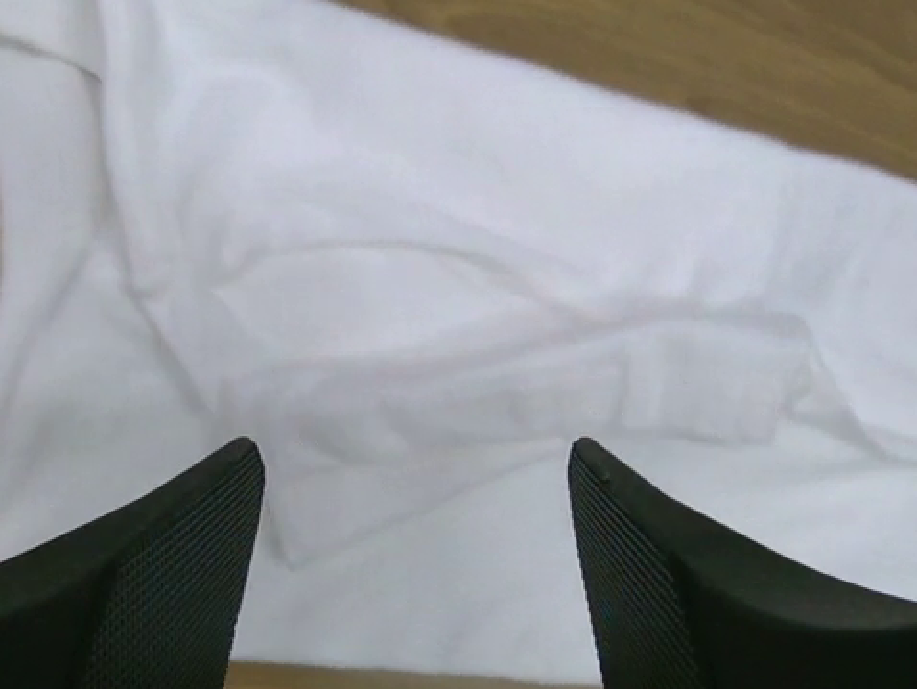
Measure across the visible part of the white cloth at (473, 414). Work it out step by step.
Real size ≈ 20.1 cm
Opposite edges: (412, 669), (555, 76)
Size in the image = √((555 - 412)² + (669 - 76)²) = 610 px
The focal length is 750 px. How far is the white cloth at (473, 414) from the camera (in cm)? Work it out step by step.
Distance from the camera = focal length × real size / size in the image = 750 × 20.1 / 610 = 24.7 cm
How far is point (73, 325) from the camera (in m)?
0.207
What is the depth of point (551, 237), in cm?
24.9
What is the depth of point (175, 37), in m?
0.214
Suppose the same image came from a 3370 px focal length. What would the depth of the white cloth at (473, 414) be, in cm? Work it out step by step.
Distance from the camera = focal length × real size / size in the image = 3370 × 20.1 / 610 = 111.0 cm
